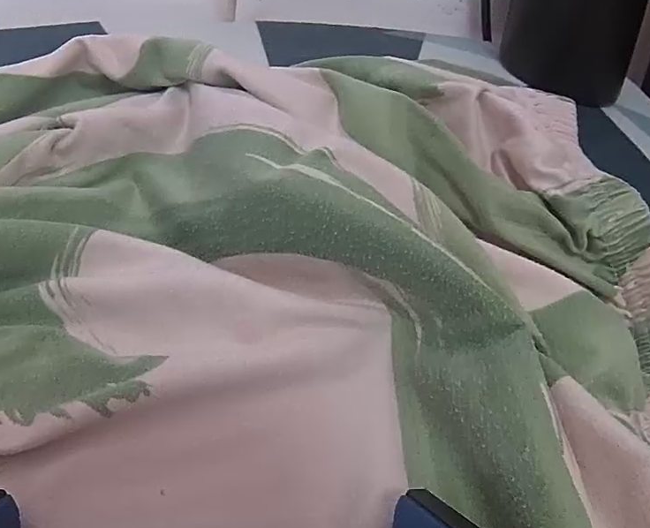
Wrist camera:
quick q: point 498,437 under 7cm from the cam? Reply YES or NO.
NO
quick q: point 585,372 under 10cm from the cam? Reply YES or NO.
NO
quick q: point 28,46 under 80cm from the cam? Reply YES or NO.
YES
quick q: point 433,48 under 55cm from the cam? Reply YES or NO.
YES
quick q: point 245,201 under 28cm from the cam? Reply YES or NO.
YES
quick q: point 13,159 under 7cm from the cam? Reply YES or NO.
NO
